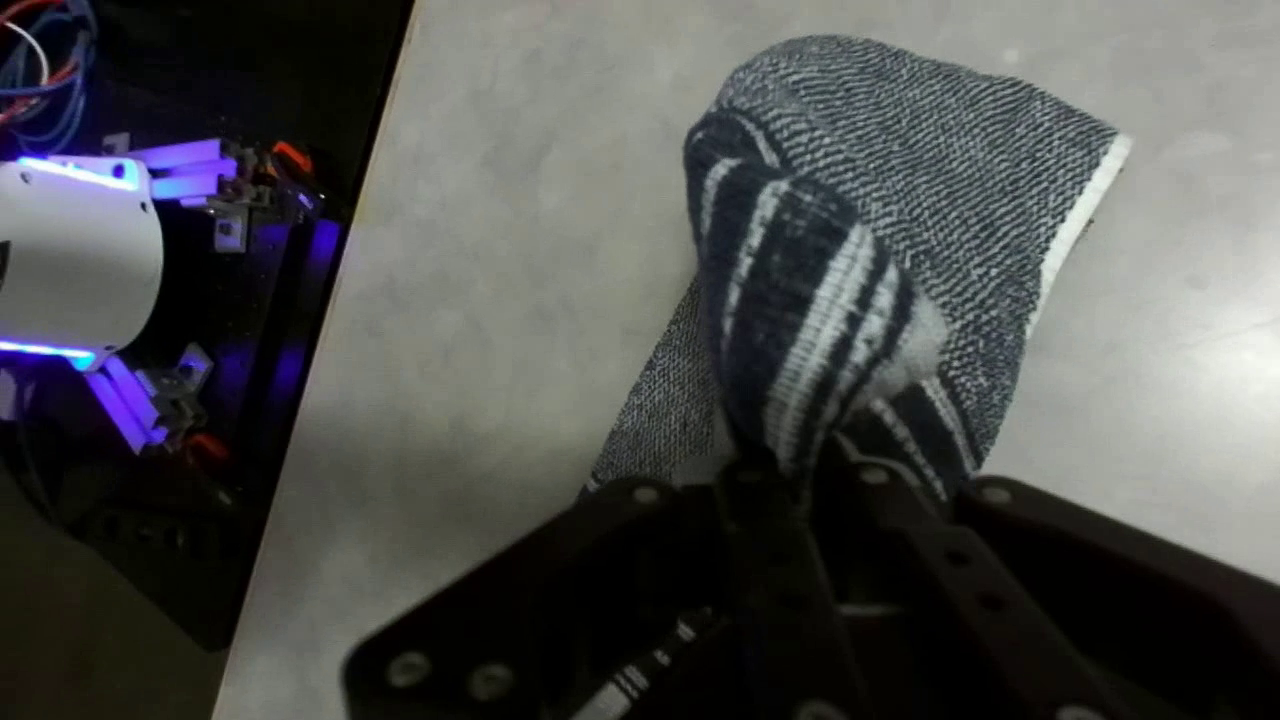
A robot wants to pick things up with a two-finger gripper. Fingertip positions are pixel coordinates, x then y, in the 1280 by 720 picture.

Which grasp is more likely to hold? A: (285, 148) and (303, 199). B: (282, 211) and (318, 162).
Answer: B

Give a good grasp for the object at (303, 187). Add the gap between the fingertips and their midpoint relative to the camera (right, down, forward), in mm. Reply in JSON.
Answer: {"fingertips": [[286, 210], [310, 165]], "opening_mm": 41, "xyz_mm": [-258, -132, 554]}

